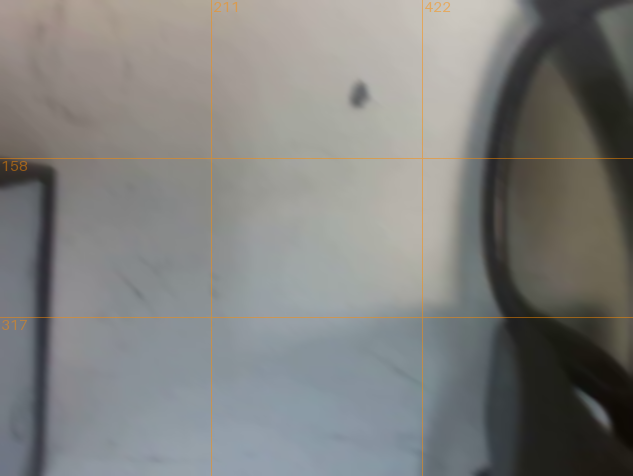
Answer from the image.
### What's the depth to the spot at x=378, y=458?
148 millimeters

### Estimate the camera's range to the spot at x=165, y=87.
138 millimeters

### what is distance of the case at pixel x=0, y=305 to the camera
135 millimeters

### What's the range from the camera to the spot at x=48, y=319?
153 millimeters

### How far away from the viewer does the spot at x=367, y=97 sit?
132 millimeters

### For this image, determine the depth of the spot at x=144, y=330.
150 millimeters

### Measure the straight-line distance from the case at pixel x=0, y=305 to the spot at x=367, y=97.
79 millimeters

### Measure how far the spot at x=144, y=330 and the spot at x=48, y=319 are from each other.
21 millimeters

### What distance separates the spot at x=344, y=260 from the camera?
140 millimeters

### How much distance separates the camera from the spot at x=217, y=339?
148 millimeters

